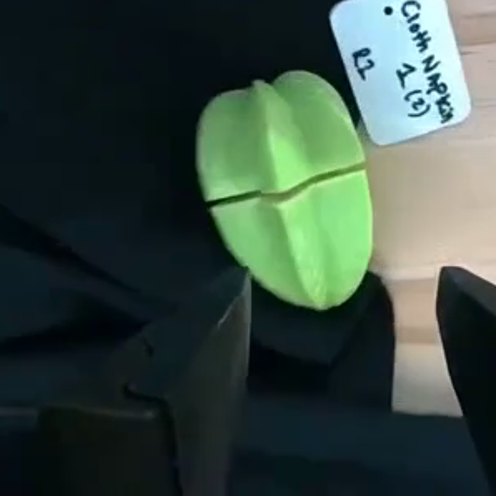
Query: After the yellow-green star fruit at (285,210) and the white paper tag at (400,59) trade places, the white paper tag at (400,59) ends up on which side of where it started in the image, right or left?
Result: Left.
Query: Imagine looking back at the camera from the far side of the scene. Would the yellow-green star fruit at (285,210) be on your right or left compared to the white paper tag at (400,59)?
Result: Right.
